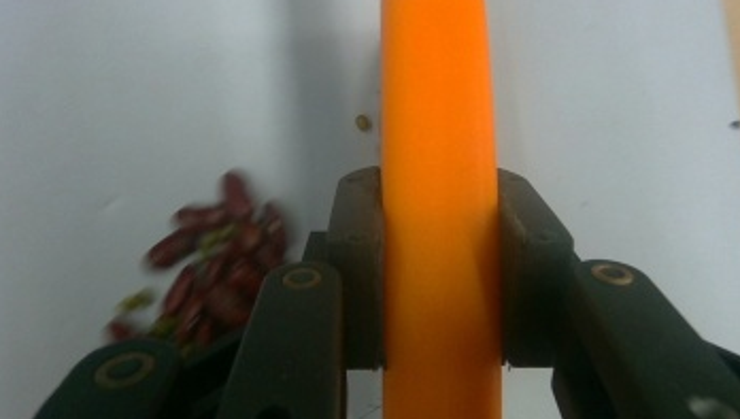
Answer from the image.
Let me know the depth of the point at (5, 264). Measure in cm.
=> 13.4 centimeters
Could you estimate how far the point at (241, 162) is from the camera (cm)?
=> 15.0 centimeters
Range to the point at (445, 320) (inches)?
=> 3.1 inches
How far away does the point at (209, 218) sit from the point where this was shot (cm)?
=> 14.6 centimeters
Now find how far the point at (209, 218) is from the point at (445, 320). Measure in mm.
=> 92 millimeters
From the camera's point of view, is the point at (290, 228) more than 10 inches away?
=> no
